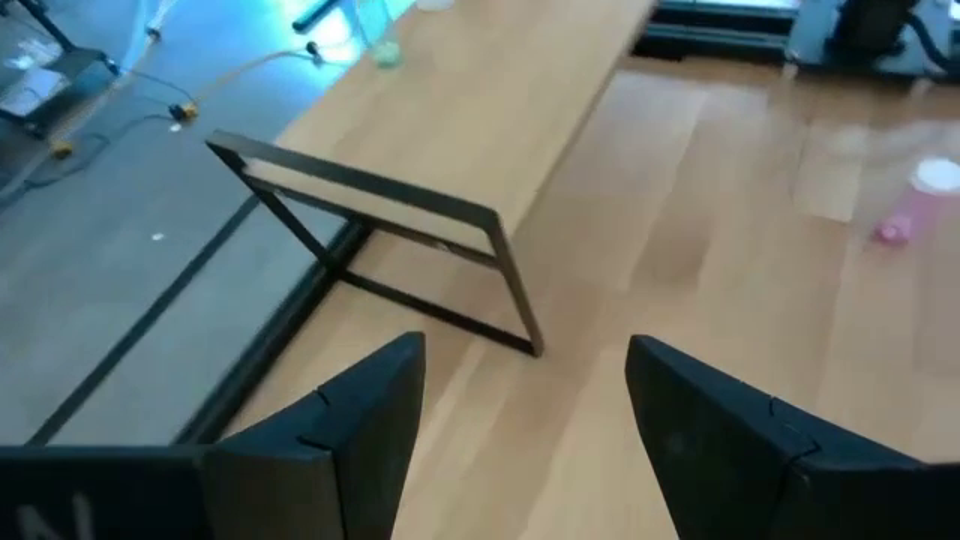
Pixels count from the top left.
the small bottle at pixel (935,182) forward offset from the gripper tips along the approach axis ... 22.4 cm
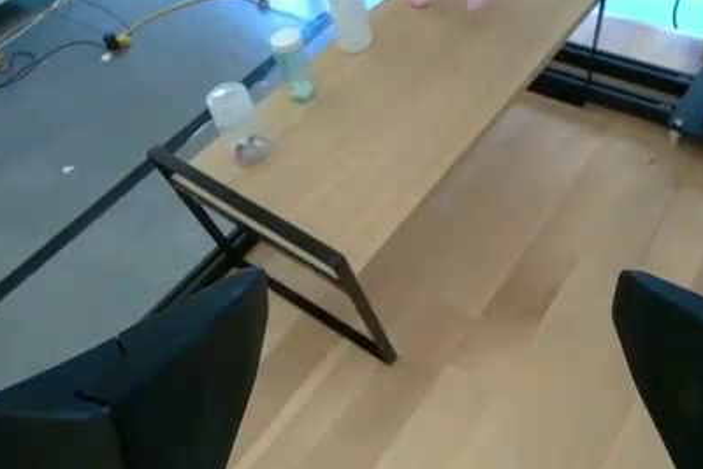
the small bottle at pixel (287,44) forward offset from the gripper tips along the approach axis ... 38.7 cm
